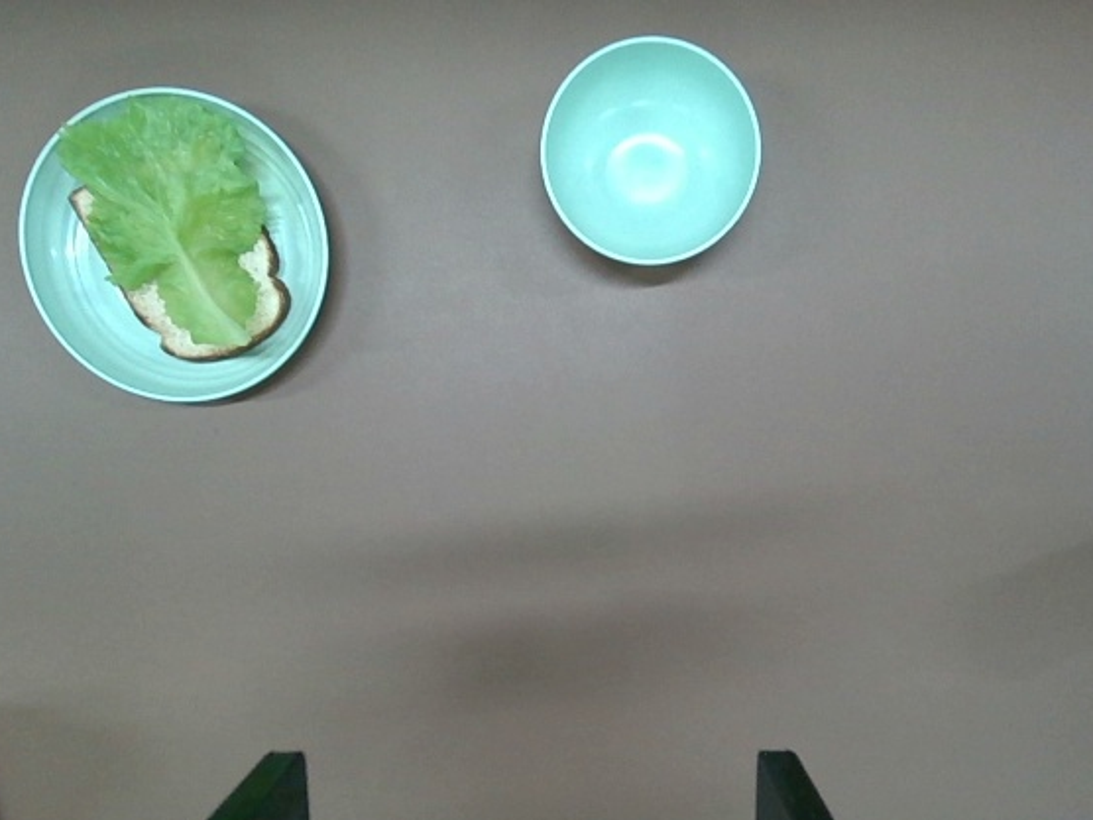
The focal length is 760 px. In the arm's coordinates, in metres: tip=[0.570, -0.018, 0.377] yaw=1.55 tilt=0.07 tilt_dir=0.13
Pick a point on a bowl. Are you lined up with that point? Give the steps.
Bowl: at (651, 126)
Going straight down, the gripper lands at: (561, 483)
Error right in the picture ≈ 0.065 m
Error up in the picture ≈ 0.236 m
Picture right, in the arm's axes = (cos(yaw), sin(yaw)) = (cos(1.55), sin(1.55)) = (0.021, 1.000)
Picture up, in the arm's axes = (-sin(yaw), cos(yaw)) = (-1.000, 0.021)
Move = error right * picture right + error up * picture up = 0.065 * (0.021, 1.000) + 0.236 * (-1.000, 0.021) = (-0.235, 0.070) m
Target = tip + move = (0.570, -0.018) + (-0.235, 0.070) = (0.335, 0.052) m
Distance to move = sqrt((-0.235)^2 + 0.070^2) = 0.245 m
Lined up (within 0.02 m)? 0.245 >= 0.02, so no
